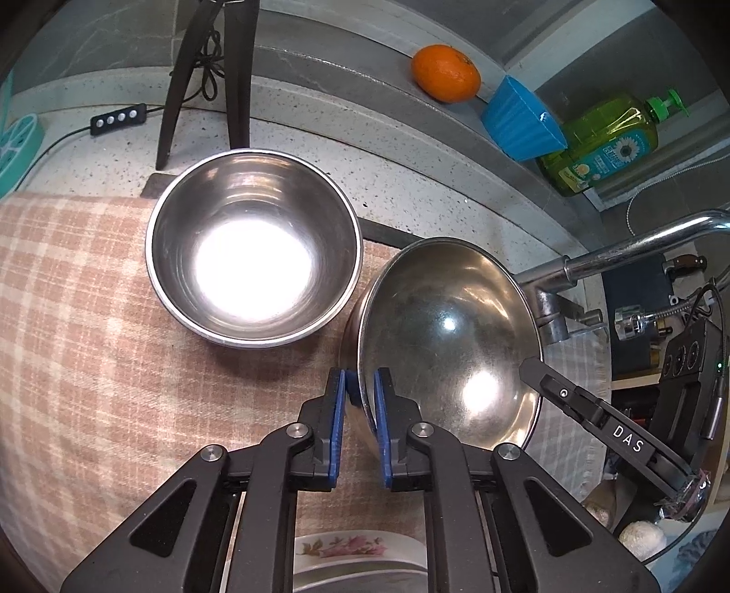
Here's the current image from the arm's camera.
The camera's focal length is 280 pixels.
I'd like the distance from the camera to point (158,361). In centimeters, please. 13.3 cm
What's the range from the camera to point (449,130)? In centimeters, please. 25.4 cm
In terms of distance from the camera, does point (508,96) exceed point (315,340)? Yes
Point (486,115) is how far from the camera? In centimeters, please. 25.6 cm
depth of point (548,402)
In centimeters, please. 27.9 cm
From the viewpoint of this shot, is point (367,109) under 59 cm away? Yes
